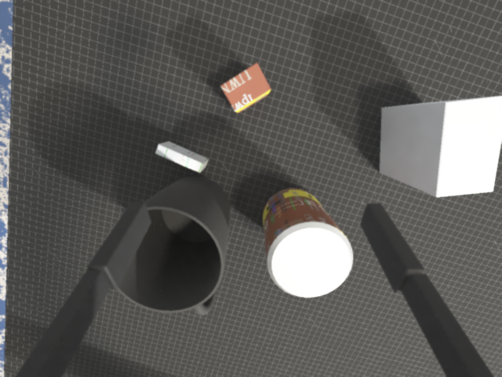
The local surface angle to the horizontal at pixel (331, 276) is 0 degrees.
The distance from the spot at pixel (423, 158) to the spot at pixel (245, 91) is 7 inches.
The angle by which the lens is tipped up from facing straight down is 16 degrees.
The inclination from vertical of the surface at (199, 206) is 1 degree.
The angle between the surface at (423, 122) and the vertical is 0 degrees.
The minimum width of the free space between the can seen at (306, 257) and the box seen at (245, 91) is 4 inches.
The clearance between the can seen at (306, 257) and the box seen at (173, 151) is 3 inches.
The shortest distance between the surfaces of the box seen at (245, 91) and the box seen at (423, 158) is 5 inches.
